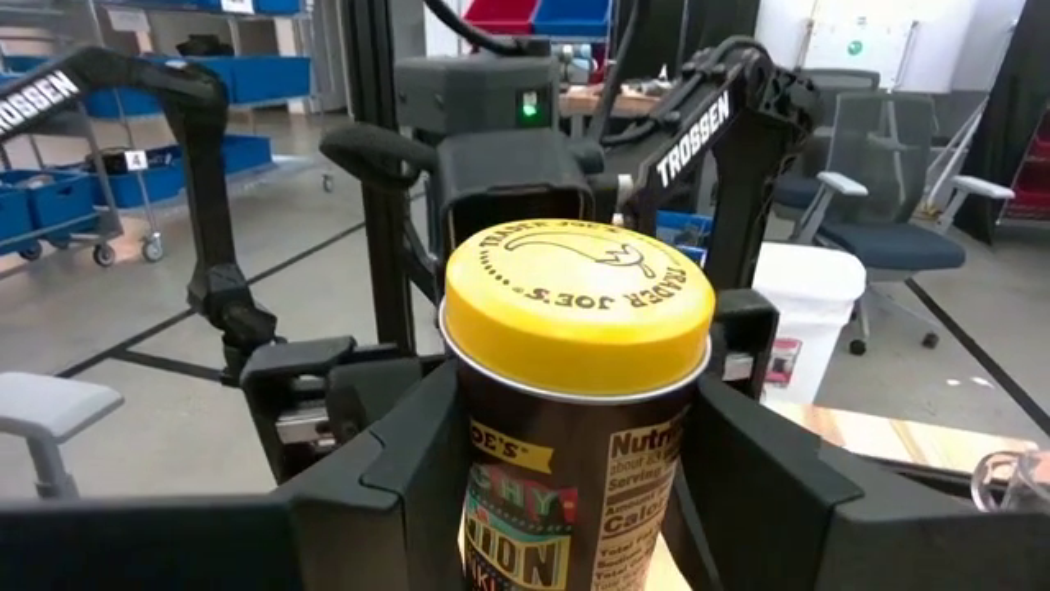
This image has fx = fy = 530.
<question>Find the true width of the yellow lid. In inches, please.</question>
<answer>Around 1.7 inches.</answer>
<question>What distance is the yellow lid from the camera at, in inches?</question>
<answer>Around 3.2 inches.</answer>
